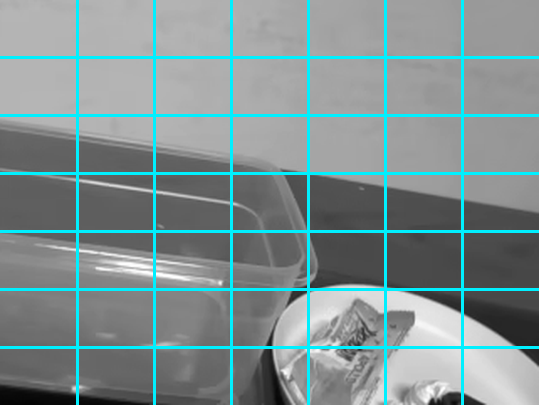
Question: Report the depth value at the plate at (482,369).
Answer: It's 39 cm away.

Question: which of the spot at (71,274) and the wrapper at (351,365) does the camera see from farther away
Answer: Probably the wrapper at (351,365).

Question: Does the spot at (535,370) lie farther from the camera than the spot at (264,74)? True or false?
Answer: False

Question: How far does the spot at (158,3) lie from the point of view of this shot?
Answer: Depth: 53 cm.

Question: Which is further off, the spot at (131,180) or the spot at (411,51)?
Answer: The spot at (411,51) is the farther one.

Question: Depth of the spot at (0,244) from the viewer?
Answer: 22 cm.

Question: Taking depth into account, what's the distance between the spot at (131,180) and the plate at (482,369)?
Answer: Roughly 27 cm in a straight line.

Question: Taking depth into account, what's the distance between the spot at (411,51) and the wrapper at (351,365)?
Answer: Somewhere around 36 cm.

